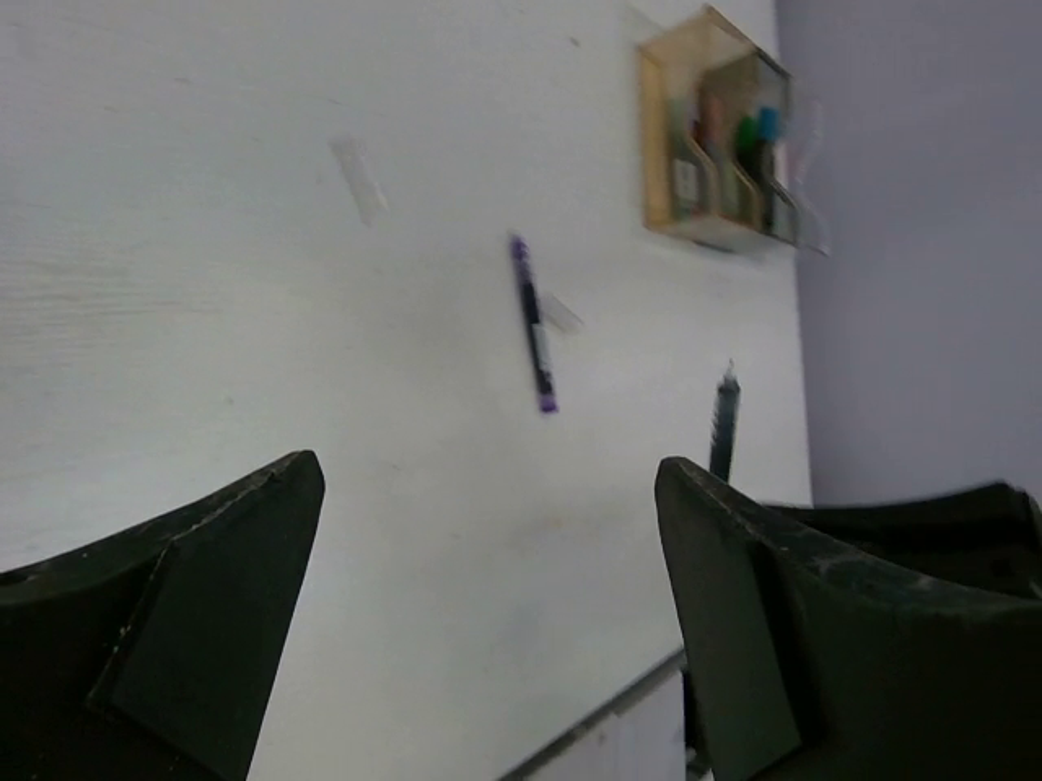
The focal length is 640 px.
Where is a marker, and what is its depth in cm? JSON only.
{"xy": [518, 251], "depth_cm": 40.8}
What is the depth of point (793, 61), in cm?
77.3
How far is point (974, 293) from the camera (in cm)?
67.6
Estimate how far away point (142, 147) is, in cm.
25.6
